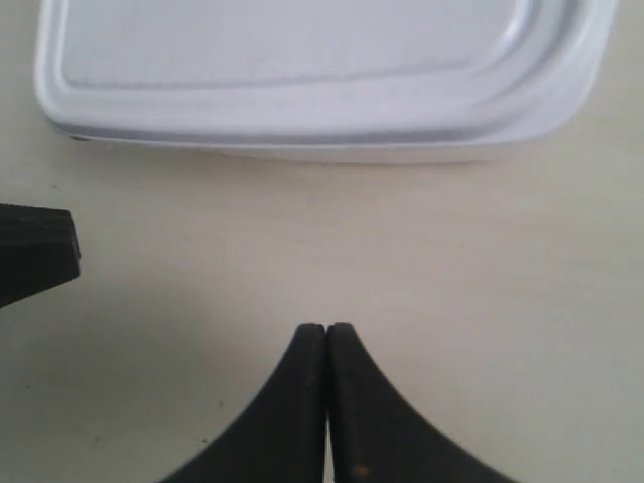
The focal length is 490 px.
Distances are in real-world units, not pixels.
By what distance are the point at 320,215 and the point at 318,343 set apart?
0.297 feet

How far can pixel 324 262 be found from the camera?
187 millimetres

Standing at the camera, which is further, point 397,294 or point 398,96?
point 397,294

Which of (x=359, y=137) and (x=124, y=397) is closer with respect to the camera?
(x=359, y=137)

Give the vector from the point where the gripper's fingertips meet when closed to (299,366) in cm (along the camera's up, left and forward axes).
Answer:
(0.7, 0.6, -2.6)

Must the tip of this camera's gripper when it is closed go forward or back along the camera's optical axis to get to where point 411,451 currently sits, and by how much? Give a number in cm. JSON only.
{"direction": "back", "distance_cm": 5.3}

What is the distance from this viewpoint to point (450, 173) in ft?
0.544

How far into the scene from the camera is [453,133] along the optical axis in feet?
0.395

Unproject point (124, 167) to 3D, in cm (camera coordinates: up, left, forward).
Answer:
(2.8, 9.9, 25.0)

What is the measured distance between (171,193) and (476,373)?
0.153 meters

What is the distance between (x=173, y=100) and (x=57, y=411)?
19.2 cm

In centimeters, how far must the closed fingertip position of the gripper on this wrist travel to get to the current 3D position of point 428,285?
5.9

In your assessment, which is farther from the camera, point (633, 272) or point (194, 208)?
point (194, 208)

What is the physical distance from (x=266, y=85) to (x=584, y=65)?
81 mm

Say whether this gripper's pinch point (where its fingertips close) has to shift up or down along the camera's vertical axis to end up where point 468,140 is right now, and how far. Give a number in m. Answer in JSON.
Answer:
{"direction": "up", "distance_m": 0.054}

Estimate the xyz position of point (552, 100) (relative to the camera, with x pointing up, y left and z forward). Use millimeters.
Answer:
(28, -52, 113)

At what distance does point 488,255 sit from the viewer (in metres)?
0.158

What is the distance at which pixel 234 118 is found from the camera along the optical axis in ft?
0.470

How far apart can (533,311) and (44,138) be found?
271 millimetres

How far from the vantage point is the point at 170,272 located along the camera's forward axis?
0.227m

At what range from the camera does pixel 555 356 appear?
14.6cm

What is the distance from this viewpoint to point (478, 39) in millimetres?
123

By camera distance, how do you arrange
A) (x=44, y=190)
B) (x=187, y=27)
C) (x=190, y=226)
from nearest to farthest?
(x=187, y=27) → (x=190, y=226) → (x=44, y=190)

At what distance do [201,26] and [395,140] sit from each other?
0.243ft

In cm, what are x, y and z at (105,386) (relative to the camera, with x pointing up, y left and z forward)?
(-7.9, 10.4, 24.1)

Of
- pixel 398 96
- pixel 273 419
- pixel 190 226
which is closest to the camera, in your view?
pixel 273 419

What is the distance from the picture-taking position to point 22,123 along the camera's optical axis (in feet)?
0.983
